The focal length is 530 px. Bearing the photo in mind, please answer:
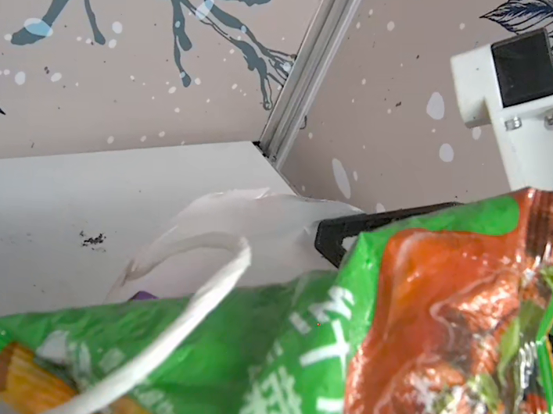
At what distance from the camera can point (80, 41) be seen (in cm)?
63.1

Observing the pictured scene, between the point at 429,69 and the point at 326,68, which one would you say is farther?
the point at 326,68

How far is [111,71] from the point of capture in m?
0.681

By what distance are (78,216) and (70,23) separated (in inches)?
7.97

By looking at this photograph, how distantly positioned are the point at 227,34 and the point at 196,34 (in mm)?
48

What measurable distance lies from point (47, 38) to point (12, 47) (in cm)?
3.6

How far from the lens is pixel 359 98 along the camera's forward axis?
80.3cm

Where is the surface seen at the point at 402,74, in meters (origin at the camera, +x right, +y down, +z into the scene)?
(0.183, -0.178, 0.739)

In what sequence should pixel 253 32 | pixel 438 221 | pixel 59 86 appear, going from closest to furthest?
pixel 438 221
pixel 59 86
pixel 253 32

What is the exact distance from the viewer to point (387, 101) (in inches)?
30.01

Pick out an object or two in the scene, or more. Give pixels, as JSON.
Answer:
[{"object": "crinkled green-red packet", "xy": [437, 376]}]

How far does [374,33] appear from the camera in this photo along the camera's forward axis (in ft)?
2.514

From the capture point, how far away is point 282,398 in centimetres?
8.6

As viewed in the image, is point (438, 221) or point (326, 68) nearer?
point (438, 221)

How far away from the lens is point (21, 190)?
0.619 m

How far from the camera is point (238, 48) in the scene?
0.771m

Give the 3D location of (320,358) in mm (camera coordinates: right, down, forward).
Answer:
(8, 24, 90)

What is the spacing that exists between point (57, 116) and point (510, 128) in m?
0.583
